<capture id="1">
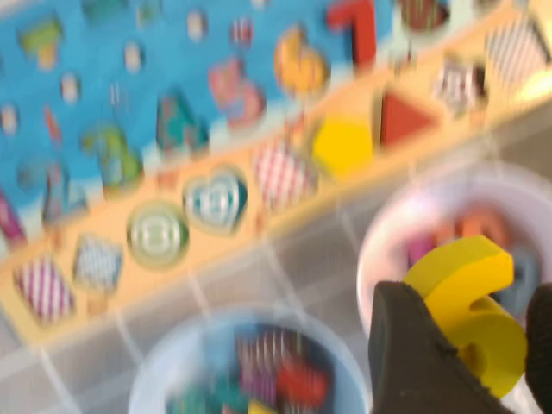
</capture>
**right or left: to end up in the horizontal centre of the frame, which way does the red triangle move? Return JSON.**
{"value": "left"}

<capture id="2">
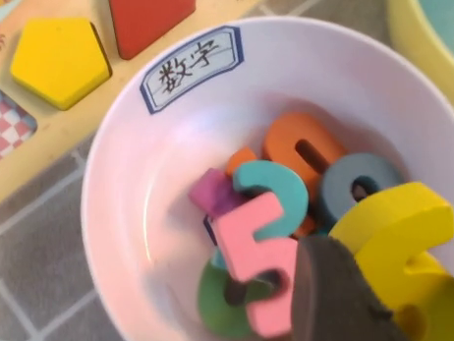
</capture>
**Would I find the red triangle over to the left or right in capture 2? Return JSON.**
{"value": "left"}

